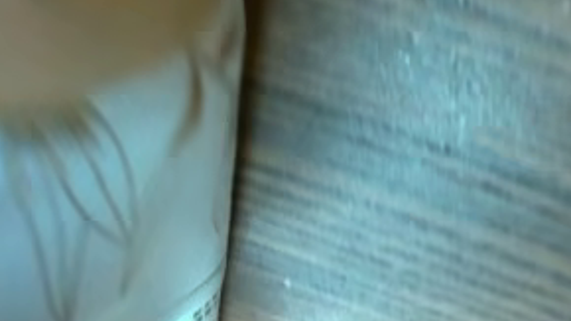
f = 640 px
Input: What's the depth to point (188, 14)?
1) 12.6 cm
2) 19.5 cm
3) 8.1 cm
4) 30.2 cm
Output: 3)
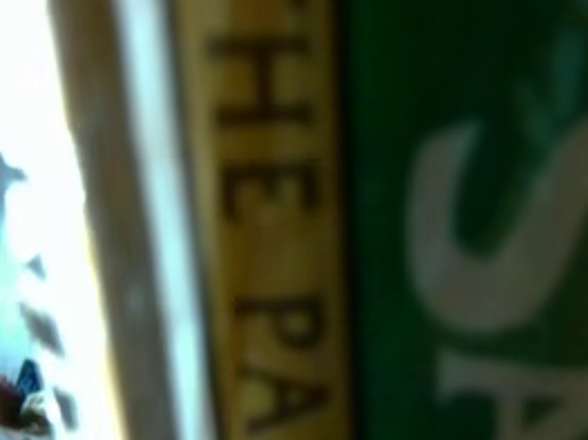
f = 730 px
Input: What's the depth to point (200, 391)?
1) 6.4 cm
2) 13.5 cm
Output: 1)
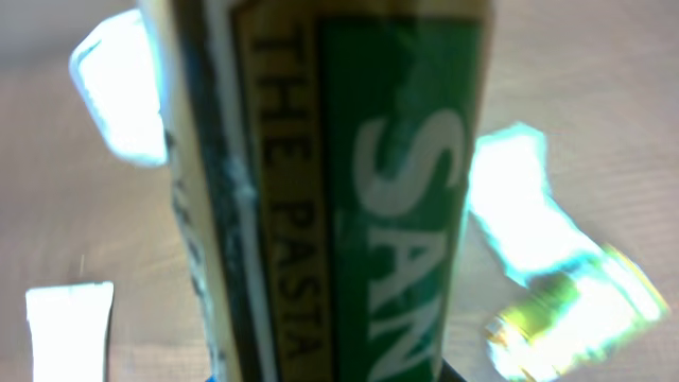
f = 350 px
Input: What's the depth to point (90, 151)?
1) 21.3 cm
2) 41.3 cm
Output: 2)
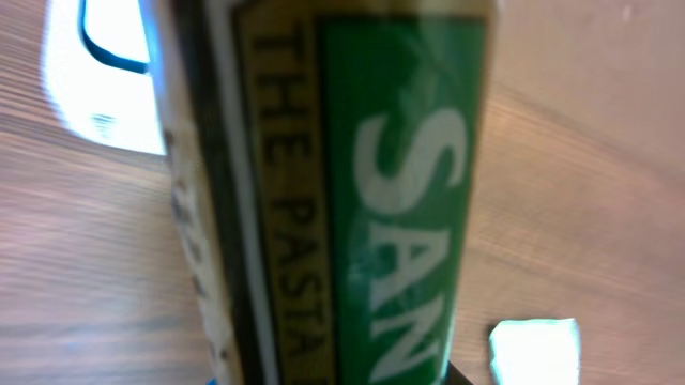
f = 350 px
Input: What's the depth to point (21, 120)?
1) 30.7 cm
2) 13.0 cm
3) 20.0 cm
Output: 3)
